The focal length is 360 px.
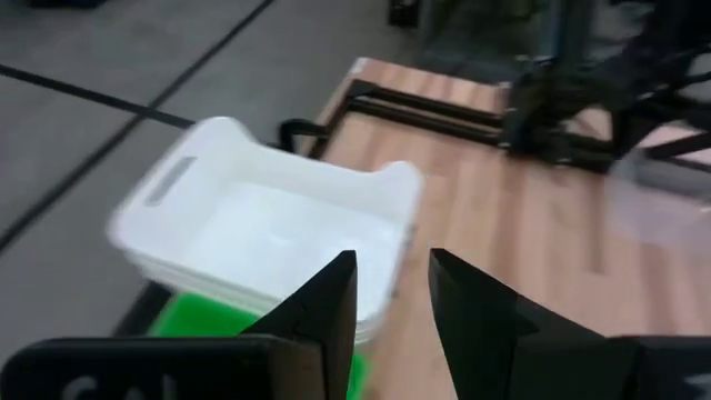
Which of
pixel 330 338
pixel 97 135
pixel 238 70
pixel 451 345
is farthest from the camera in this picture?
pixel 238 70

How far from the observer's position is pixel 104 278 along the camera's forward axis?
143.5cm

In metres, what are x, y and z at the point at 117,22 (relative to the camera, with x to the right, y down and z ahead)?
(-1.805, -1.353, 2.656)

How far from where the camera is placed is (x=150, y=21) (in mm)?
2675

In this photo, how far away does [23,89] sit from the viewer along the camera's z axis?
2167mm

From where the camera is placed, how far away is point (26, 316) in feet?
4.391

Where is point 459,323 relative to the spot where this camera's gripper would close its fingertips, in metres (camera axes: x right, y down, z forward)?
(0.013, 0.008, -0.029)

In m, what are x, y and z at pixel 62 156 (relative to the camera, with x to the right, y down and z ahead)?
(-1.532, -0.247, 1.840)

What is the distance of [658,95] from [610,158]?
0.292 m

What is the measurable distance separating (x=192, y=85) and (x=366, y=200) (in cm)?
228.2

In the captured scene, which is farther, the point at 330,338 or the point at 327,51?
the point at 327,51

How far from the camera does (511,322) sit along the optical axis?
0.063 m

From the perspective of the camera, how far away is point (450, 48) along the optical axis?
2132 millimetres

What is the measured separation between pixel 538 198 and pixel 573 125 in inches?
8.22

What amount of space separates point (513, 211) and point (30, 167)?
7.412 feet

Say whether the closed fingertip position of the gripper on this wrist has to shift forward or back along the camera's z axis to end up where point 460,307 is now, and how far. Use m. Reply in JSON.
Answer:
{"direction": "back", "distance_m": 0.029}

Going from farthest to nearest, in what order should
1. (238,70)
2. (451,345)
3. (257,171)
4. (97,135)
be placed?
(238,70) > (97,135) > (257,171) > (451,345)

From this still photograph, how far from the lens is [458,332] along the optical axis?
0.082m

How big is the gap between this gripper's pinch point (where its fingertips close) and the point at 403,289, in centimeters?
42.0

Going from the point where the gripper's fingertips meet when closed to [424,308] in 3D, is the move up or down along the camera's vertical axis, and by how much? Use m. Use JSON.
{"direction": "down", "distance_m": 0.126}

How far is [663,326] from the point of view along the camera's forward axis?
0.485 meters

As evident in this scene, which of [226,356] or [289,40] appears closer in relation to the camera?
[226,356]

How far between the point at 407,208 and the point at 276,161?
13.2cm

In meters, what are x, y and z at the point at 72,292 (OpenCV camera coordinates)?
(-1.122, 0.349, 1.395)

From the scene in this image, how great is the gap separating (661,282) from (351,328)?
630 millimetres

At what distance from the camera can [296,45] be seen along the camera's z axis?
250.1cm

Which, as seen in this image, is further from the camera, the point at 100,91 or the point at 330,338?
the point at 100,91
